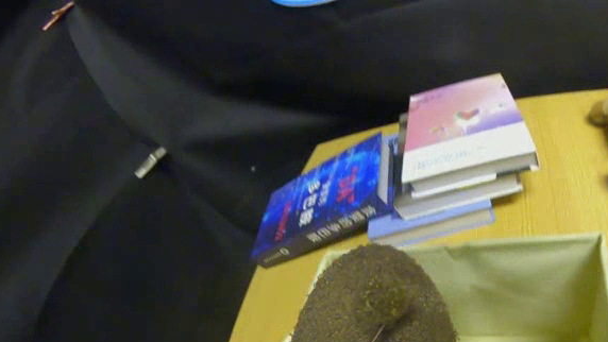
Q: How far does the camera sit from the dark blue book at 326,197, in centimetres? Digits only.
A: 50.7
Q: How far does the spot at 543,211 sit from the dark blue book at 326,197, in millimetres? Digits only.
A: 299
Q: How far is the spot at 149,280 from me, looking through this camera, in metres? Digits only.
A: 0.788
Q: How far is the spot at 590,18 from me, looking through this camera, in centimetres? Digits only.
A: 43.3
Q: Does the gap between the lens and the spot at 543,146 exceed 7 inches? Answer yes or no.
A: Yes
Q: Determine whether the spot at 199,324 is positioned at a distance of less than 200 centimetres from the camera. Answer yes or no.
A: Yes
